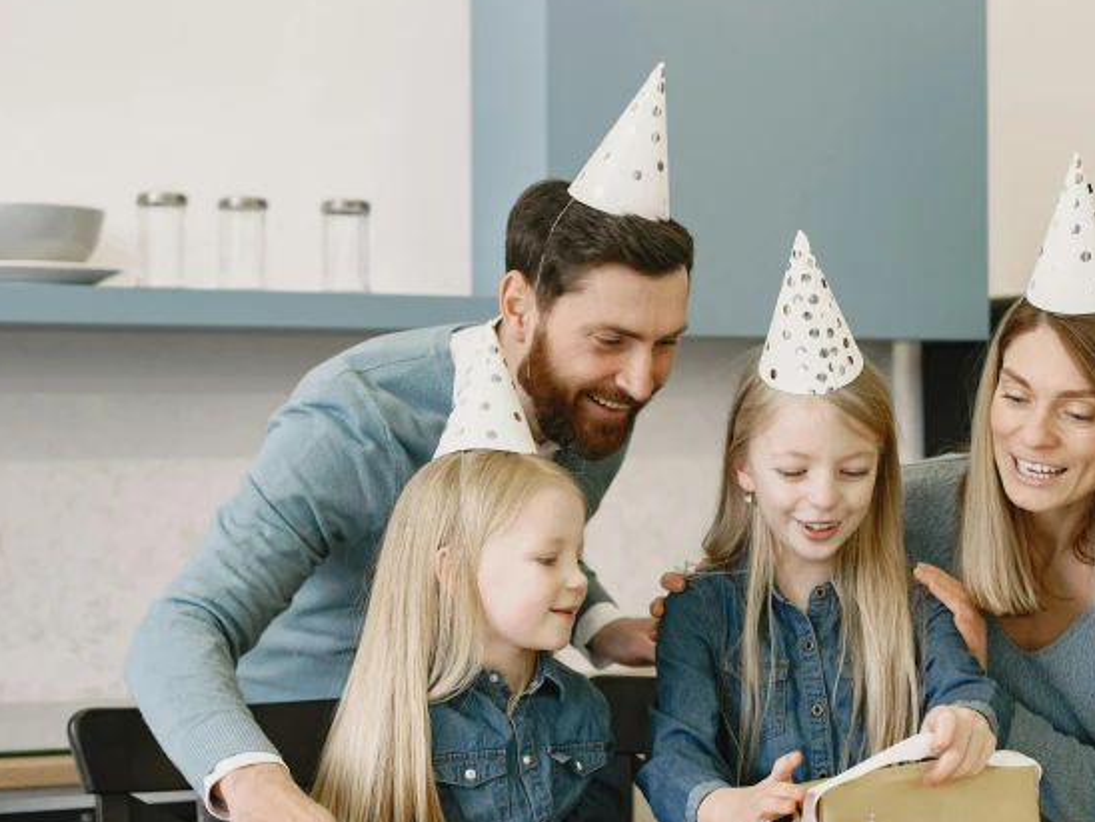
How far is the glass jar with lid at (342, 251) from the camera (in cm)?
254.5
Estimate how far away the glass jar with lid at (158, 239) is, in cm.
243.0
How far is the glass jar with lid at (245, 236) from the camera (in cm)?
249.0
